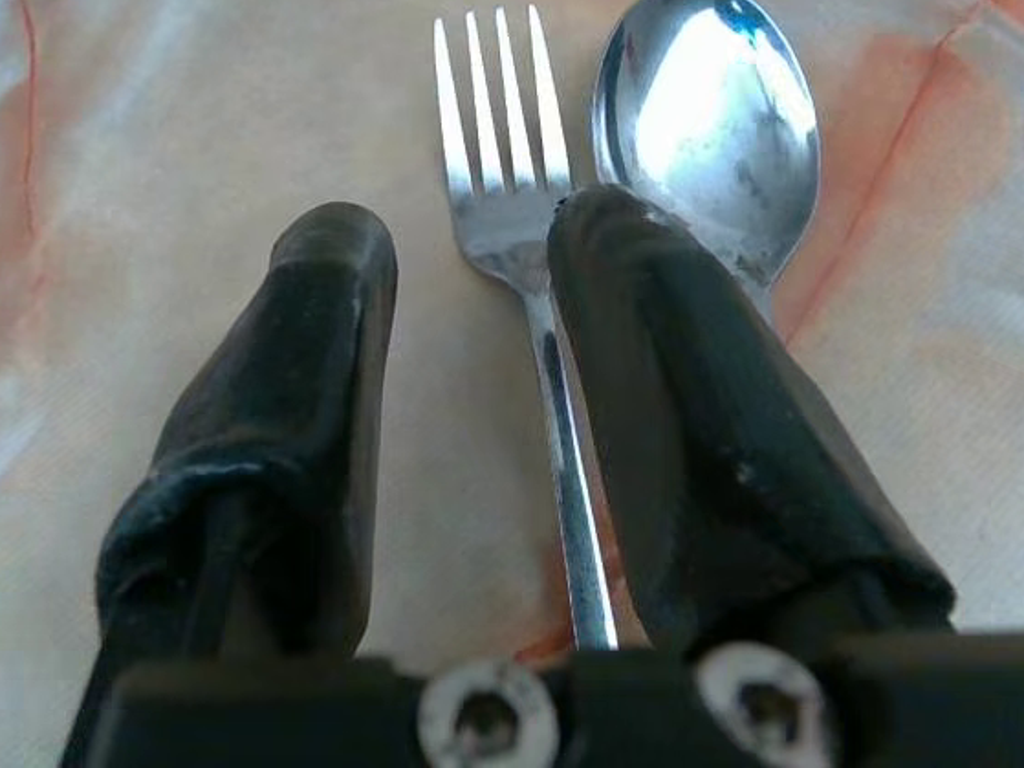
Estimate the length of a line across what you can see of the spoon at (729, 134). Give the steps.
Actual size ≈ 4.9 cm
Edges: (611, 36), (814, 205)
Apparent size = sqrt((814 - 611)^2 + (205 - 36)^2) = 264 px
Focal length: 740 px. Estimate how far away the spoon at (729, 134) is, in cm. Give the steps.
Depth = focal length * actual size / apparent size = 740 * 4.9 / 264 = 13.7 cm
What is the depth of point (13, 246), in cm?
14.5
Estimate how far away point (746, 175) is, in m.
0.134
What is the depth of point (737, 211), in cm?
13.3
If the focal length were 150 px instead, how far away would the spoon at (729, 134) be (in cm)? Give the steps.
Depth = focal length * actual size / apparent size = 150 * 4.9 / 264 = 2.8 cm
